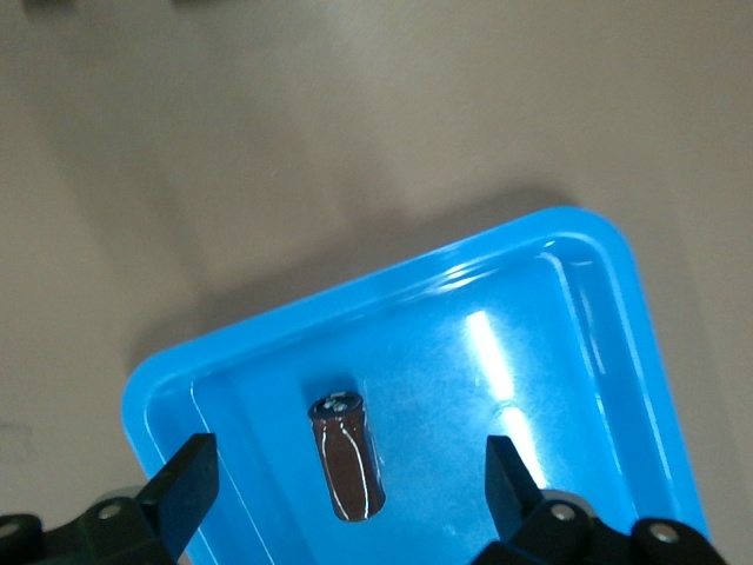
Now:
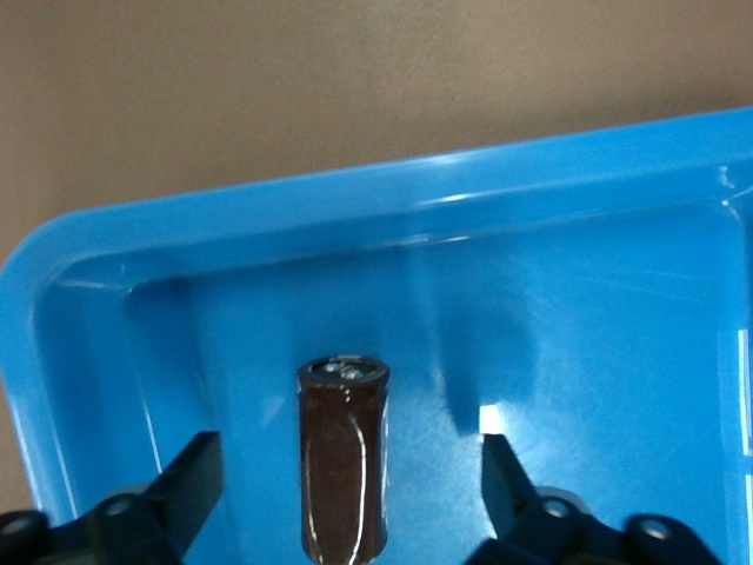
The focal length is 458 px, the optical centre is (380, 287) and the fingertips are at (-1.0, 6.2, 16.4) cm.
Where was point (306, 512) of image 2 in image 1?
[332, 492]
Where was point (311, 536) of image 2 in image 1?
[337, 504]
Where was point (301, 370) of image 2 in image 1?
[310, 411]
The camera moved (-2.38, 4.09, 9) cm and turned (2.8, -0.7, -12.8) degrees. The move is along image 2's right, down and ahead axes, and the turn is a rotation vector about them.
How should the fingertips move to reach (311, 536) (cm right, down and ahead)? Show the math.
Match in image 1: (337, 504)
Lens distortion: small
Corrected for the turn = (337, 504) rotated by (-2.8, 0.7, 12.8) degrees = (291, 517)
Shift in x = 291 - 311 = -20 px
Pixels from centre = 291 - 380 = -89 px
Depth = (focal length · move right - pixels from centre · move ahead) / shift = (458 · (-2.38) - (-89) · 9) / (-20) = (-1090.04 - (-801)) / (-20) = -289.04 / (-20) = 14.5 cm
Right of the camera = (x - centre x) · depth / focal length = (311 - 380) · 14.5 / 458 = -2.2 cm
Down from the camera = (y - centre y) · depth / focal length = (536 - 287) · 14.5 / 458 = 7.9 cm
Offset = (right, down, depth) - fingertips = (-2.2, 7.9, 14.5) - (-1.0, 6.2, 16.4) = (-1.2, 1.7, -1.9) cm
Between the fingers? maybe
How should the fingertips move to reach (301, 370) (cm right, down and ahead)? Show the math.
Match in image 1: (310, 411)
Lens distortion: small
Corrected for the turn = (310, 411) rotated by (-2.8, 0.7, 12.8) degrees = (286, 417)
Shift in y = 417 - 370 = 47 px
Pixels from centre = 417 - 287 = 130 px
Depth = (focal length · move down - pixels from centre · move ahead) / shift = (458 · 4.09 - 130 · 9) / 47 = (1873.22 - 1170) / 47 = 703.22 / 47 = 15.0 cm
Right of the camera = (x - centre x) · depth / focal length = (301 - 380) · 15.0 / 458 = -2.6 cm
Down from the camera = (y - centre y) · depth / focal length = (370 - 287) · 15.0 / 458 = 2.7 cm
Offset = (right, down, depth) - fingertips = (-2.6, 2.7, 15.0) - (-1.0, 6.2, 16.4) = (-1.6, -3.5, -1.4) cm
Between the fingers? no
